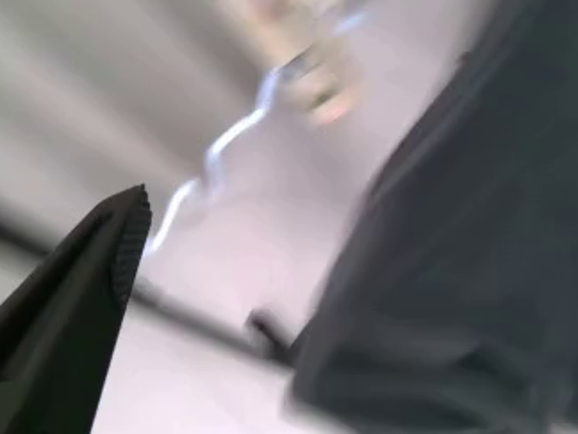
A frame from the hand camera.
the depth at the point at (x=202, y=104)?
A: 4.2 m
B: 7.1 m
C: 1.4 m
D: 2.4 m
C
Give the depth of the point at (x=231, y=220) relative to the camera.
A: 1.4 m
B: 2.4 m
A
What is the distance between the point at (x=227, y=254) and the point at (x=309, y=154), measured point to point?
A: 1.1 m
B: 0.3 m
C: 0.2 m
D: 0.6 m
B
Does the point at (x=309, y=154) lie beyond 1.9 m of the camera?
A: Yes
B: No
B
Does the point at (x=206, y=120) fall at a range of less than 2 m from the camera?
A: Yes
B: No
A
Looking at this photo, what's the depth of the point at (x=227, y=254)?
A: 1.4 m
B: 2.4 m
A
Looking at this photo, what's the depth of the point at (x=434, y=68)?
A: 0.8 m
B: 1.3 m
B
